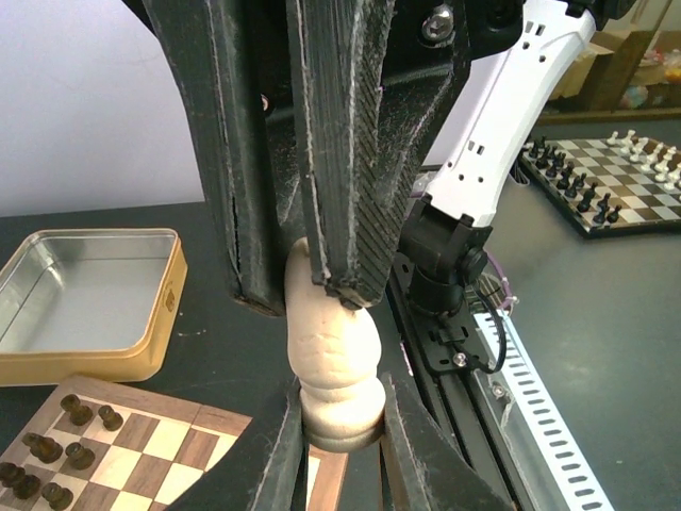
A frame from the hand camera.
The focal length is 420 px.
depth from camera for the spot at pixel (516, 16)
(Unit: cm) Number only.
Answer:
10.4
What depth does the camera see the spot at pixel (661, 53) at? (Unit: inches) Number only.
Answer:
105.0
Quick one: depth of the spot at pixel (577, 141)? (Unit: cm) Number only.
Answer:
82.2
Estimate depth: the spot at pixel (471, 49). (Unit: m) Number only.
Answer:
0.111
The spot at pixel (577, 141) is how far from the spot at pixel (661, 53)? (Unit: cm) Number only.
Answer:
266.4
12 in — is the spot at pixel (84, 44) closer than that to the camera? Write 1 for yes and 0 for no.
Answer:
0
